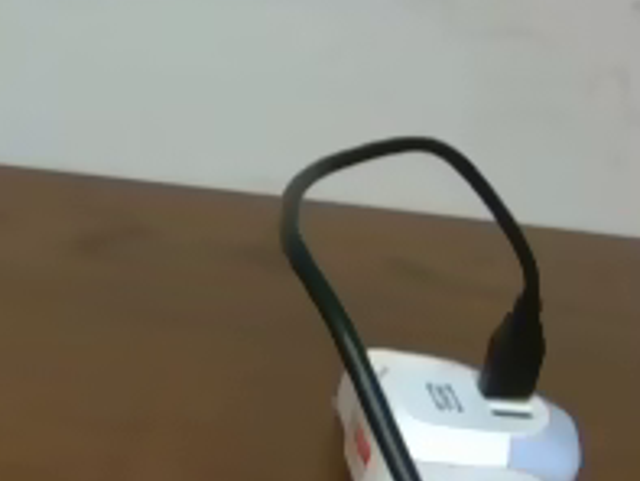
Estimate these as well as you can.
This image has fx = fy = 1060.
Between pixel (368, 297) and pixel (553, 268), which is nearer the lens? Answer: Pixel (368, 297).
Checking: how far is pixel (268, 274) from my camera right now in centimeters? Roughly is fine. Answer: About 54 cm.
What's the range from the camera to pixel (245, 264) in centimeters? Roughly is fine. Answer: About 54 cm.
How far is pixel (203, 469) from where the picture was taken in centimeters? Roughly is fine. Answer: About 39 cm.
